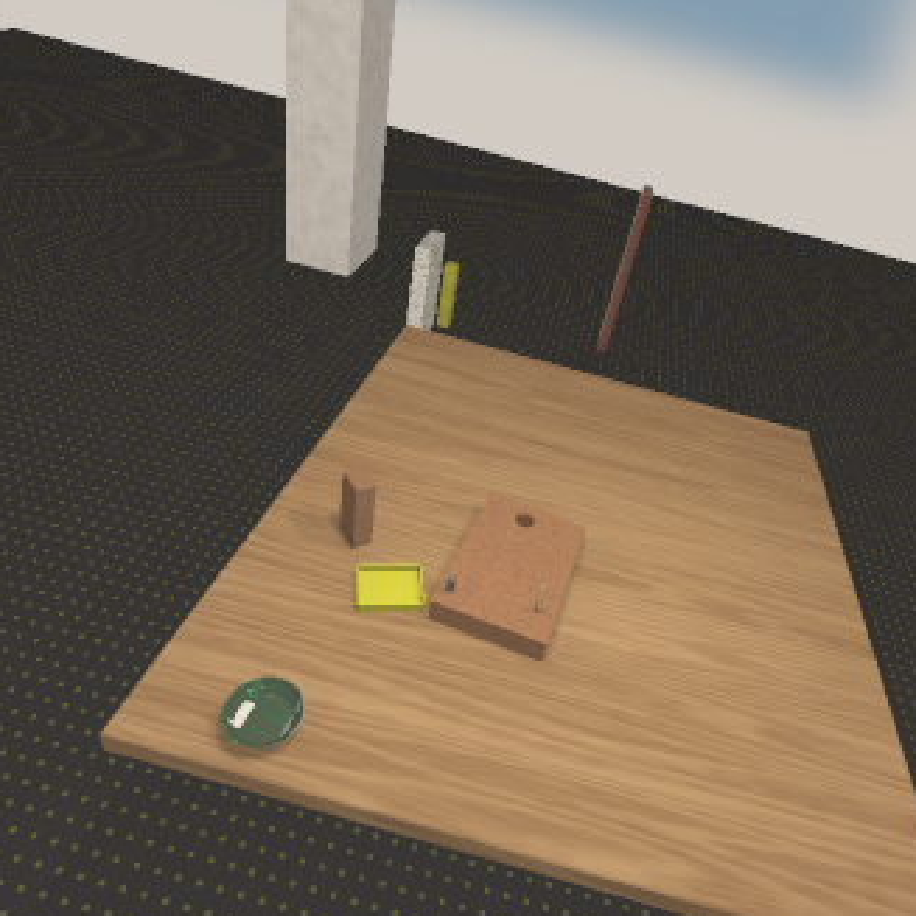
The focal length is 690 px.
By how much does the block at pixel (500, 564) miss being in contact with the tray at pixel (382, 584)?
0.4 inches
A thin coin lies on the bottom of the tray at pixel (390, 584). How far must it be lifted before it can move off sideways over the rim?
0.4 inches
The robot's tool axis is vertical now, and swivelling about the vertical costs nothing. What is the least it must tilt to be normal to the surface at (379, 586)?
1°
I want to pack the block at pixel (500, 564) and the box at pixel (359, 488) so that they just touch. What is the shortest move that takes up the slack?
4.5 inches
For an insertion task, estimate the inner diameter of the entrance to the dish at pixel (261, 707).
2.9 inches
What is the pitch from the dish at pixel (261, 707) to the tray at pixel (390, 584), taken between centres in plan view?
8.1 inches
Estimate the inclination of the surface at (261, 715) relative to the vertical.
90°
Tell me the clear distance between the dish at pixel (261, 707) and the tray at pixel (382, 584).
4.8 inches
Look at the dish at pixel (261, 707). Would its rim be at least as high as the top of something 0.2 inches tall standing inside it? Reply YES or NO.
YES
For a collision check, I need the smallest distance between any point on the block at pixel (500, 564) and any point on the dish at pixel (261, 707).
6.7 inches
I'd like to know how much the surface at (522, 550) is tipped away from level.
0°
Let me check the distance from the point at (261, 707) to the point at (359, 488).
10.2 inches
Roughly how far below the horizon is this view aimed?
38°
